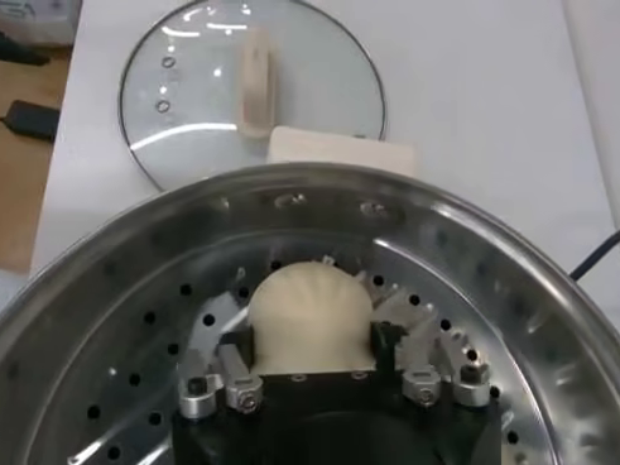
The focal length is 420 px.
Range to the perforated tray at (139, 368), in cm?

Roughly 22.9 centimetres

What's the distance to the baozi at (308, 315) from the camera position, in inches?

Roughly 8.5 inches

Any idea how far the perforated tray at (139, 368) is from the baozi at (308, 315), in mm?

Roughly 102 millimetres

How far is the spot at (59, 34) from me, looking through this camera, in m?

Roughly 1.272 metres

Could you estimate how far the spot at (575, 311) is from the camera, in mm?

Roughly 183 millimetres

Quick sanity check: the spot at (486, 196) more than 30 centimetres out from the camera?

Yes

